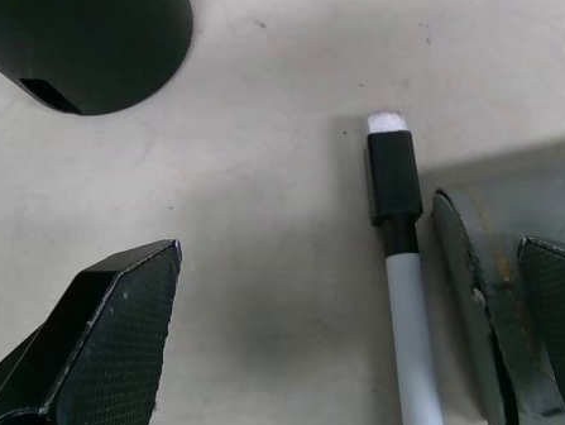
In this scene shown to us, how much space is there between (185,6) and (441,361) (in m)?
0.13

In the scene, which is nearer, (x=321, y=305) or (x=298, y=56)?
(x=321, y=305)

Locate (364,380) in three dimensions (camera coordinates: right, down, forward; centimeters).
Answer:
(2.1, 4.2, 12.4)

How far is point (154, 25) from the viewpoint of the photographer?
0.15m

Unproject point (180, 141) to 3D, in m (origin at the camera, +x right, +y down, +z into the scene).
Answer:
(-0.031, -0.022, 0.155)

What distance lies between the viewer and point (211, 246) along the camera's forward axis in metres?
0.14

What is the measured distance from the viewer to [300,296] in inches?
5.25

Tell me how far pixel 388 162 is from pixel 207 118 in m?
0.06

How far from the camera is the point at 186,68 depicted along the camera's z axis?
0.17 meters

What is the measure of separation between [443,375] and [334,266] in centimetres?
3.9

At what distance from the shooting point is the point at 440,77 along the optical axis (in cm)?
15.2

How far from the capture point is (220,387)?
0.419ft

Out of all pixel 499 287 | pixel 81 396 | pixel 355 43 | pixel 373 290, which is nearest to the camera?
pixel 81 396

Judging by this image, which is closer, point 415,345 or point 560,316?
point 560,316

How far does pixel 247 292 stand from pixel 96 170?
0.06 meters

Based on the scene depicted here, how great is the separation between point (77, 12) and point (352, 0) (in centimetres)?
8.7

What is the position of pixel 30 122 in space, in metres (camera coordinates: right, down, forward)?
(-0.081, -0.029, 0.164)

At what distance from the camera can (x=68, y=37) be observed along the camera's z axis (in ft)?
0.43

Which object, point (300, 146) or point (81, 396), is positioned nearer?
point (81, 396)

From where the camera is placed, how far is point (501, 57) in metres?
0.15

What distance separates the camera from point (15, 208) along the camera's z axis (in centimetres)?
15.4

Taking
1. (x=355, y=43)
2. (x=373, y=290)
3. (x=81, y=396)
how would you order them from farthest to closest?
1. (x=355, y=43)
2. (x=373, y=290)
3. (x=81, y=396)

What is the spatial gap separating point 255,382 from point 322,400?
17mm
